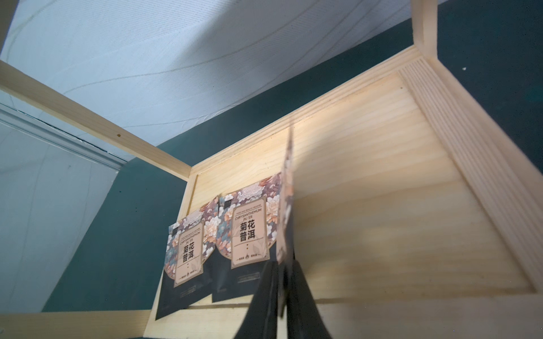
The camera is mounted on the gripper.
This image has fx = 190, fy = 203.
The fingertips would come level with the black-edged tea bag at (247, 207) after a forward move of 0.085 meters.
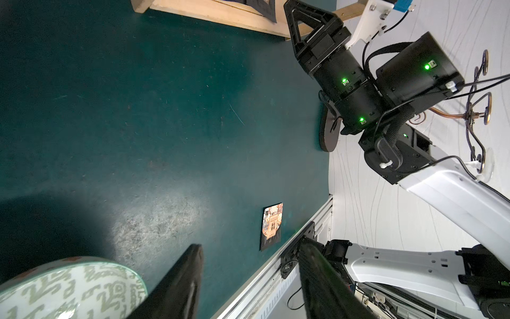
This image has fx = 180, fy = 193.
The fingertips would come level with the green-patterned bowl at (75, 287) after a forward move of 0.028 meters.
